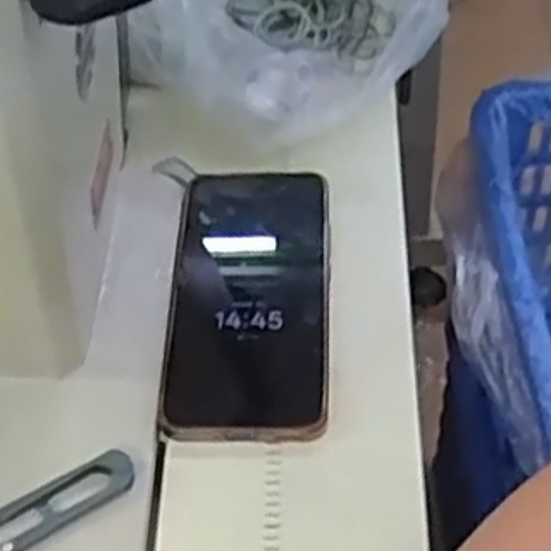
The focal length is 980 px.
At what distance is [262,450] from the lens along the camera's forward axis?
435 mm

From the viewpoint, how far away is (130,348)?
46.7 cm

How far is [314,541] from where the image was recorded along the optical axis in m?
0.407

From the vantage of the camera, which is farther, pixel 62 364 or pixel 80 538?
pixel 62 364

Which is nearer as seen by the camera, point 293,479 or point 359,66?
point 293,479

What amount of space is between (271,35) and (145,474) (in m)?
0.288

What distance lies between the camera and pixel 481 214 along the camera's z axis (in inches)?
30.82

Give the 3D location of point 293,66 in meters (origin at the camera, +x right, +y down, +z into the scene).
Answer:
(0.009, -0.110, 0.515)

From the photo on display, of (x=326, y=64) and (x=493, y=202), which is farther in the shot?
(x=493, y=202)

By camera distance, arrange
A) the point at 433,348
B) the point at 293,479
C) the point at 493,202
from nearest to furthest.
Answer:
the point at 293,479, the point at 493,202, the point at 433,348

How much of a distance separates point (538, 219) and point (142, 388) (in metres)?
0.619

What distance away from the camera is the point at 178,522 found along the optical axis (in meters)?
0.416

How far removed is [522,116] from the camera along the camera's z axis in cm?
85.6

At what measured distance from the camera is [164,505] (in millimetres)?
421

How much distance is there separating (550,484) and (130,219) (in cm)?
26.4

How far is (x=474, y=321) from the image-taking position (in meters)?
0.693

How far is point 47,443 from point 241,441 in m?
0.087

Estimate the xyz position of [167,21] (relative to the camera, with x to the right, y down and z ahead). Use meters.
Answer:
(-0.060, -0.142, 0.543)

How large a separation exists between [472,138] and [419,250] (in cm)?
51.4

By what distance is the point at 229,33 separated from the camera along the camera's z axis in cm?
51.5

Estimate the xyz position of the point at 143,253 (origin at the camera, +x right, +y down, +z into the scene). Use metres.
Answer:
(-0.068, -0.011, 0.499)

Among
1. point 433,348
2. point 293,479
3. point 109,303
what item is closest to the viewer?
point 293,479

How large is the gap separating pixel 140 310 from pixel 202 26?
0.522 feet
